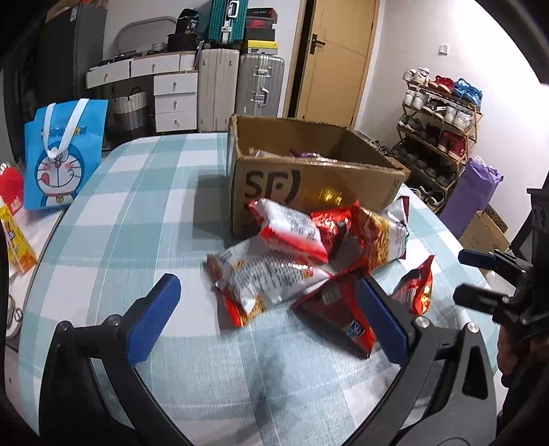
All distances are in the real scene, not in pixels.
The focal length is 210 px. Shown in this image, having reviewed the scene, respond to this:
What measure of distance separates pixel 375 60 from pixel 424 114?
1782 mm

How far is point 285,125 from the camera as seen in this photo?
402mm

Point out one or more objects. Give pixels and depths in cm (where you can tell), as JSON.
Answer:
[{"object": "blue cartoon tote bag", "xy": [62, 154]}, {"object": "shoe rack", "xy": [439, 130], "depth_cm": 146.8}, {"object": "yellow carton", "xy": [15, 237]}, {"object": "open cardboard box", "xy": [309, 185], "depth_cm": 26.4}]

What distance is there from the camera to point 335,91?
263.5cm

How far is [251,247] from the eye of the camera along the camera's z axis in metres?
0.232

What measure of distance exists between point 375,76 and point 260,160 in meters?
3.595

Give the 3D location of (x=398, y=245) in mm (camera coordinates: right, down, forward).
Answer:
(191, 43, 268)

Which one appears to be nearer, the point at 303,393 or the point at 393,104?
the point at 303,393

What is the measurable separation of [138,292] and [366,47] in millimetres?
3796

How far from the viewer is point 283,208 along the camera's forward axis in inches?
9.76

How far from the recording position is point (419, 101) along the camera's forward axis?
4.833ft

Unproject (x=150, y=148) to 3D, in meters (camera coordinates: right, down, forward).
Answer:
(-0.351, -0.200, 0.539)

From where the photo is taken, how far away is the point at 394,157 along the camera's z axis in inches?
81.82

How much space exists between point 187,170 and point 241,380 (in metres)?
0.435

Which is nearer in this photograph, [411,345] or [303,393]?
[411,345]

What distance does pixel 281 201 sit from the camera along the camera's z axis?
0.905 ft

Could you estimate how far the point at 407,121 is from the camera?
1780 mm

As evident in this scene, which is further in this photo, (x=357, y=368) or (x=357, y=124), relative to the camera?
(x=357, y=124)
